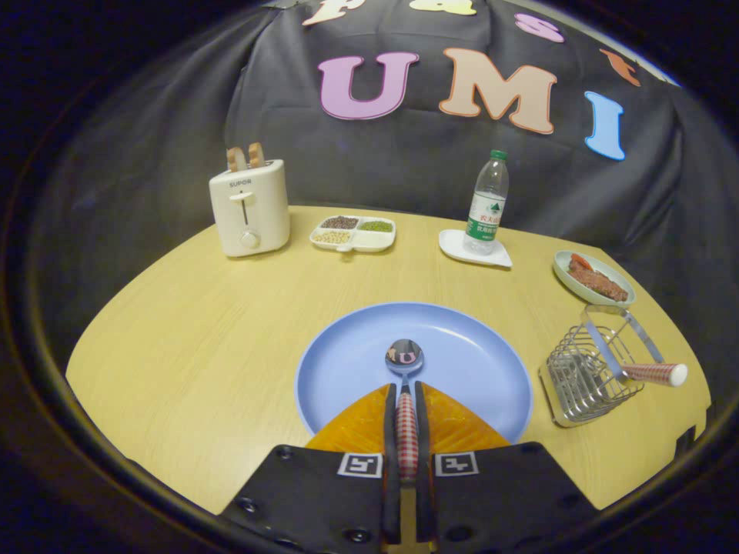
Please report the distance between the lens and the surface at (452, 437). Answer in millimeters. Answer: around 72 mm
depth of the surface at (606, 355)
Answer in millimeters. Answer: around 109 mm
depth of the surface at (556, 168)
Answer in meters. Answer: around 0.535 m
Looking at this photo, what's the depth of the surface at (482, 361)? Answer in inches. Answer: around 8.5 in
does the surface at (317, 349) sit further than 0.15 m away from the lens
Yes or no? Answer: yes
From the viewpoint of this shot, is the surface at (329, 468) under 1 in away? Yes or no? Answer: no
